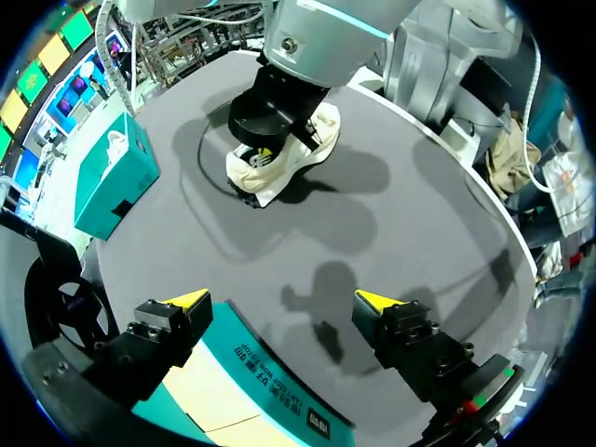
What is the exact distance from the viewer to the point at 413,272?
0.300m

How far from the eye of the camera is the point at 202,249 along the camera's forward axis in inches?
14.47

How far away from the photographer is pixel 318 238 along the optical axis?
0.346m

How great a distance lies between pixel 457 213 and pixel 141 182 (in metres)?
0.789

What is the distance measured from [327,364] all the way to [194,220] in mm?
388

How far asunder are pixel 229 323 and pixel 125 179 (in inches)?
17.44

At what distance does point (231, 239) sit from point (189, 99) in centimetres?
63.7

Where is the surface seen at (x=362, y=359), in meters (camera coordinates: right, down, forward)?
(0.122, 0.234, 0.262)

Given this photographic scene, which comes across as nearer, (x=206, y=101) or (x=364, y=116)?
(x=364, y=116)

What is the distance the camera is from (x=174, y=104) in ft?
1.972

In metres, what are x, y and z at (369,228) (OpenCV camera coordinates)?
(0.141, 0.010, 0.339)

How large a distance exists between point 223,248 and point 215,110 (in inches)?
17.80

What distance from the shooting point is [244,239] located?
36.3 centimetres

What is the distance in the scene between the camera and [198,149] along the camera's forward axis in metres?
0.467

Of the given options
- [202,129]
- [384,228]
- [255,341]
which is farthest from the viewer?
[202,129]

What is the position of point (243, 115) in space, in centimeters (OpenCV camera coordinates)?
(-5.0, -11.2, 17.9)

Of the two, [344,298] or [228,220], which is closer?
[344,298]

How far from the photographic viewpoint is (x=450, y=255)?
29.6 centimetres

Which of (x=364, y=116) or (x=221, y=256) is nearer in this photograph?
(x=221, y=256)

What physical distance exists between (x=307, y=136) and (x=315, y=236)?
0.569 ft

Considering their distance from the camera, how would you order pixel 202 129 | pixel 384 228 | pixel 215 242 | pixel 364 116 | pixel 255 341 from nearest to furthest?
pixel 255 341
pixel 384 228
pixel 215 242
pixel 364 116
pixel 202 129

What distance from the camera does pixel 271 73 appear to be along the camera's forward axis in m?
0.158

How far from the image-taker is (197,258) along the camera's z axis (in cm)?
36.2
